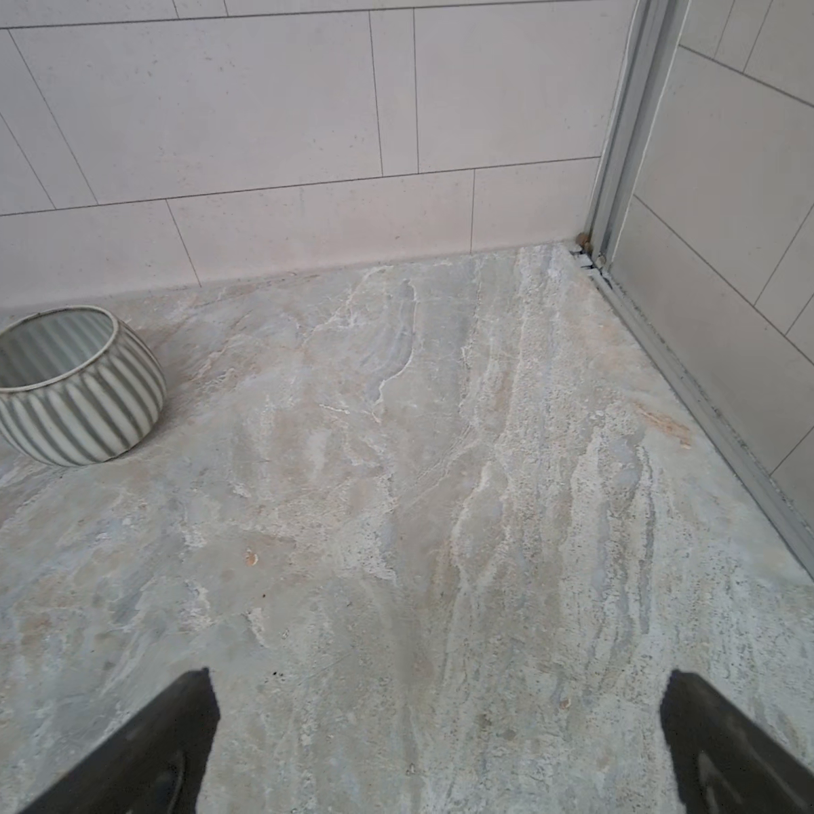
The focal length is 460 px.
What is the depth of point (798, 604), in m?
0.273
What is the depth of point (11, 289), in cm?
46.8
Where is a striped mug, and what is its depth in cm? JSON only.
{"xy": [63, 380], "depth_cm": 27.9}
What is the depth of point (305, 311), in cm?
44.7
